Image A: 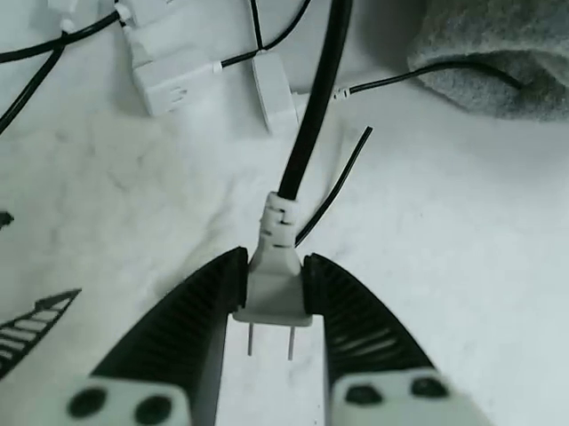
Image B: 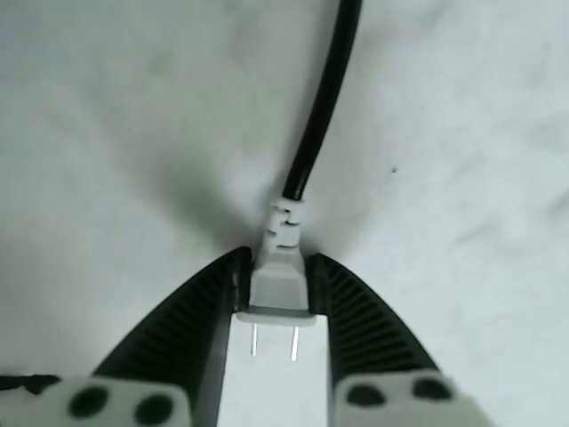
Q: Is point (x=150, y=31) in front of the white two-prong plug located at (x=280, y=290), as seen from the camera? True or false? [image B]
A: True.
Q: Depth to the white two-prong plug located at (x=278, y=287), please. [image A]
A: It's roughly 0.129 m from the lens.
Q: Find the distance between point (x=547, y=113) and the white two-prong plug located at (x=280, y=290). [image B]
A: Just about 0.086 m.
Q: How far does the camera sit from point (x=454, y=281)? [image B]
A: 0.130 m or so.
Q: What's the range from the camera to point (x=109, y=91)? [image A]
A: It's about 0.278 m away.
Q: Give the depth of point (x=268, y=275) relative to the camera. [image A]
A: I'd estimate 0.128 m.
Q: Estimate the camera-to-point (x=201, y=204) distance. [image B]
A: Roughly 0.122 m.
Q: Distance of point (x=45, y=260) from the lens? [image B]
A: Roughly 0.136 m from the viewpoint.
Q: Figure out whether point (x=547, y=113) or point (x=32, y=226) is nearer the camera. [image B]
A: I'd say point (x=547, y=113).
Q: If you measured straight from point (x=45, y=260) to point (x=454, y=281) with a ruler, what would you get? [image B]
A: Just about 0.135 m.
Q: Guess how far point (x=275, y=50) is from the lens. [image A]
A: Its depth is about 0.304 m.
